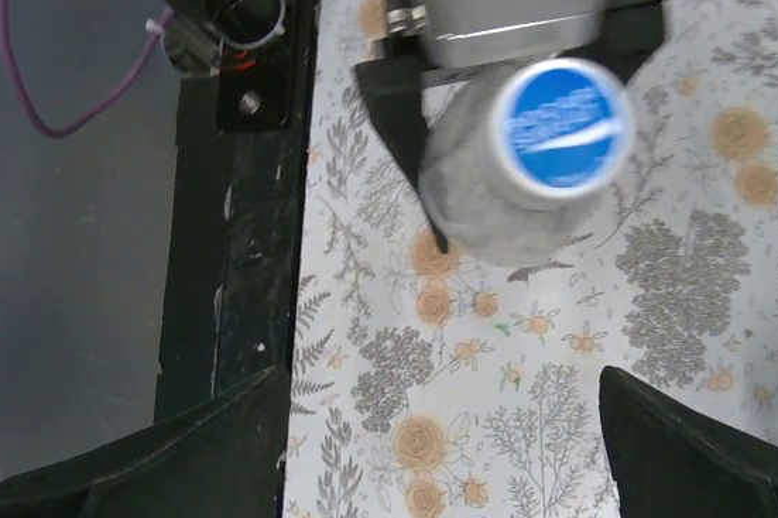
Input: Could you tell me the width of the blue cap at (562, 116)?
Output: 2.9 centimeters
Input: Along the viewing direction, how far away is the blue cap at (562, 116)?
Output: 11.4 centimeters
